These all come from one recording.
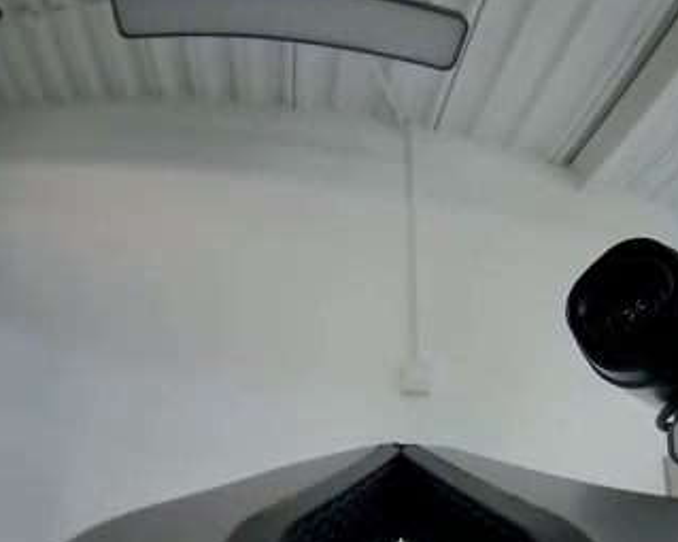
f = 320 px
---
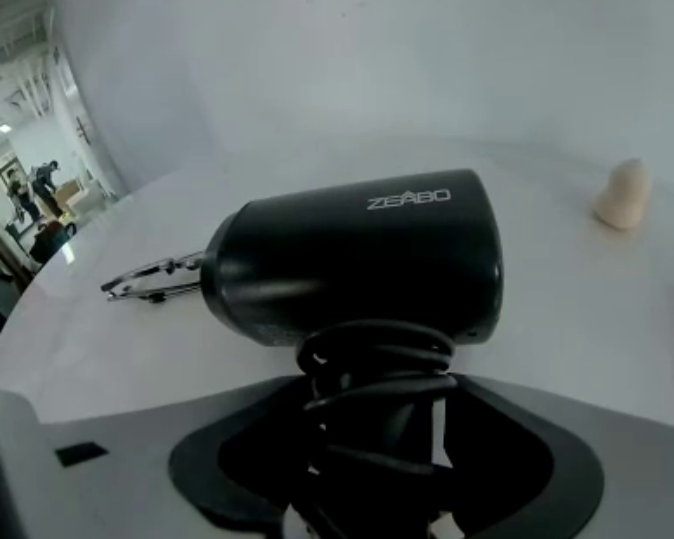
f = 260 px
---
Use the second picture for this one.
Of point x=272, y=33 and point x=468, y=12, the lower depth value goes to point x=468, y=12.
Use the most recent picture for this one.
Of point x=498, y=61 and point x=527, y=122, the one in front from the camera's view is point x=498, y=61.
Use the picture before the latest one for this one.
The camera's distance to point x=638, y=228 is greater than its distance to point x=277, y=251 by 25.5 cm.
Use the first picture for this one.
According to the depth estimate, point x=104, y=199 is 115.5 cm from the camera.
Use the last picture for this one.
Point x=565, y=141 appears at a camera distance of 30.9 cm.
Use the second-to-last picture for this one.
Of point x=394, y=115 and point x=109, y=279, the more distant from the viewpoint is point x=394, y=115.
